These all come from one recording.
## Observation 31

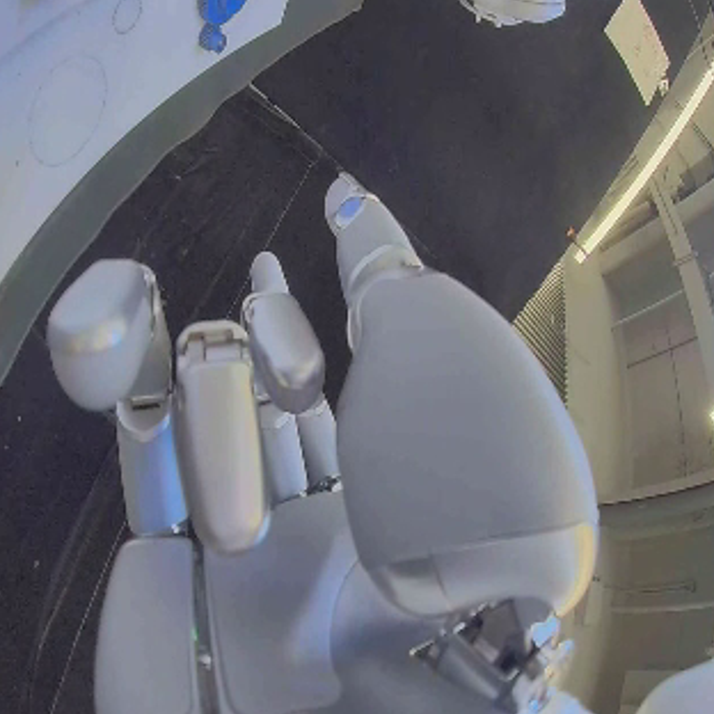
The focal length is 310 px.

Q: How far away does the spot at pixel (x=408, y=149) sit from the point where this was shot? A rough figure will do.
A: 84 cm
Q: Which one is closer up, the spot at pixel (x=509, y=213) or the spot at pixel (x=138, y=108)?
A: the spot at pixel (x=138, y=108)
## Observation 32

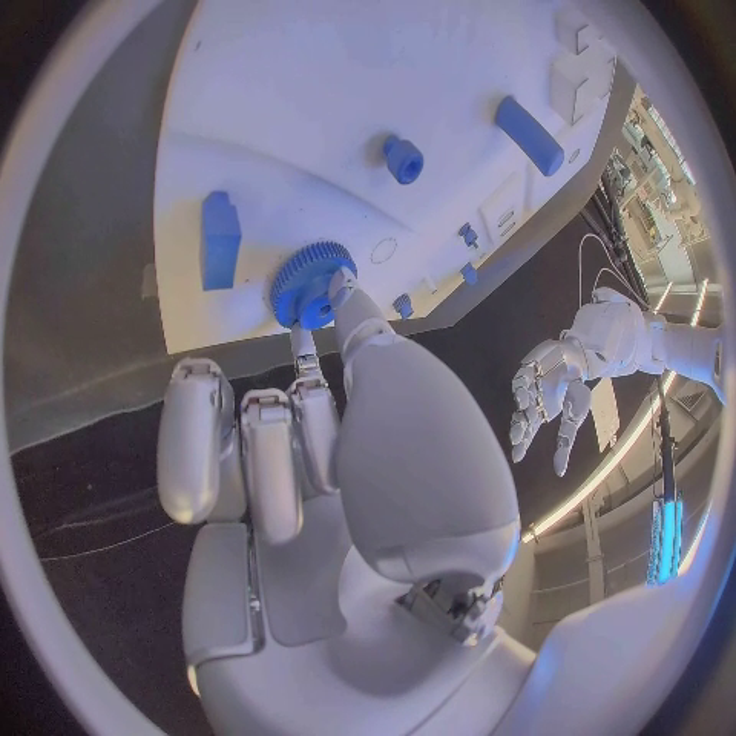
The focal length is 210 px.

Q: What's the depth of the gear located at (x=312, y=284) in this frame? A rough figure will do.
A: 11 cm
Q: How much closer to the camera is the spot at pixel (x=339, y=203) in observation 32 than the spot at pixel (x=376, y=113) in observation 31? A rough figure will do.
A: 69 cm
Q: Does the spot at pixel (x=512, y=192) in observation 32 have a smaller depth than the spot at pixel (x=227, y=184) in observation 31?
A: yes
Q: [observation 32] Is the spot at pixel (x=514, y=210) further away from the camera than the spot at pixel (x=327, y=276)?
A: yes
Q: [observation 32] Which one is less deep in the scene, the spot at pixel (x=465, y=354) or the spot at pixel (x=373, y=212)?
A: the spot at pixel (x=373, y=212)
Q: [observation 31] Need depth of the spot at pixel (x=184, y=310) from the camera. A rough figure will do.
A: 68 cm
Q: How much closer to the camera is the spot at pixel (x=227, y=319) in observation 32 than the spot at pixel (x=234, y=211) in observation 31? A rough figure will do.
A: 61 cm
